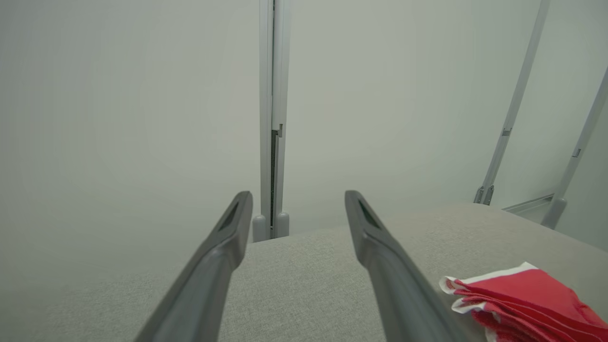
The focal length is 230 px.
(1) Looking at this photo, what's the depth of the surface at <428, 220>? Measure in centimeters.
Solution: 47.1 centimeters
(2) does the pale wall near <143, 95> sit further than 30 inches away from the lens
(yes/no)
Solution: no
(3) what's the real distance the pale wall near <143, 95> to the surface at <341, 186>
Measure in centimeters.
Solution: 57.5 centimeters
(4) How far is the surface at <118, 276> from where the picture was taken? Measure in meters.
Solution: 0.288 meters
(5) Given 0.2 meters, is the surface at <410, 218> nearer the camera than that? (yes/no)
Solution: no
